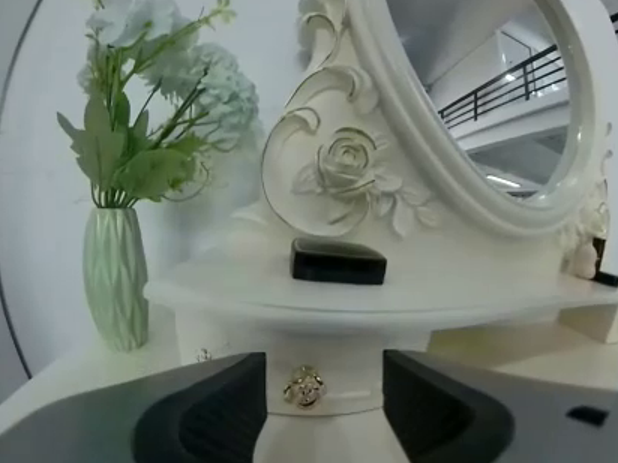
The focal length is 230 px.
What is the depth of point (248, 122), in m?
0.135
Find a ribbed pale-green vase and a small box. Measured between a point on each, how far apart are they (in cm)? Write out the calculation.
Ribbed pale-green vase: pixel (116, 276), depth ≈ 13.9 cm
Small box: pixel (338, 259), depth ≈ 14.7 cm
Offset across the image ≈ 17.2 cm
Depth offset = 14.7 - 13.9 = 0.8 cm
Straight-line distance = √(offset across the image² + depth offset²) = √(17.2² + 0.8²) = 17.2 cm
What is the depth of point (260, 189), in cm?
24.4
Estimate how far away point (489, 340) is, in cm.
24.1
